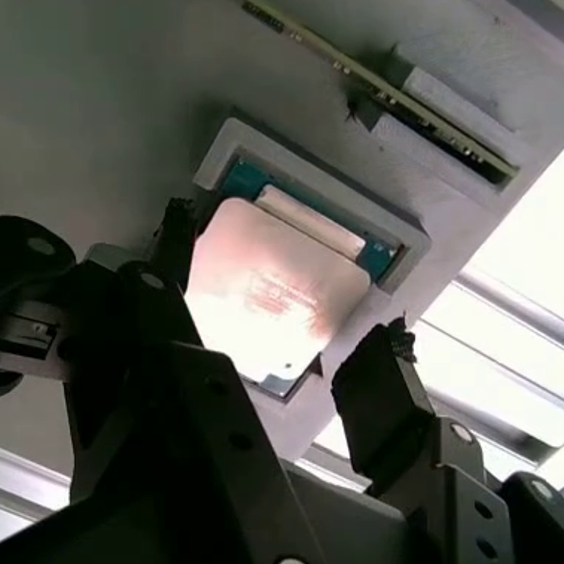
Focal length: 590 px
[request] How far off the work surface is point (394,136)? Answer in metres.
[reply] 0.027 m.
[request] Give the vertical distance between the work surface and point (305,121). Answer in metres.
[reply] 0.000 m.
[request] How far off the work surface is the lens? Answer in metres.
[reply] 0.151 m.
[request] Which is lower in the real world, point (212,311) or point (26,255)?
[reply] Point (212,311).
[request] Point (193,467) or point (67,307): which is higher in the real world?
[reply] Point (193,467).
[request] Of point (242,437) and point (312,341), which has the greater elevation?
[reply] Point (242,437).
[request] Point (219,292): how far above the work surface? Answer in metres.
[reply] 0.017 m.
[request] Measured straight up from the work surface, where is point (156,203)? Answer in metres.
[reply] 0.000 m.
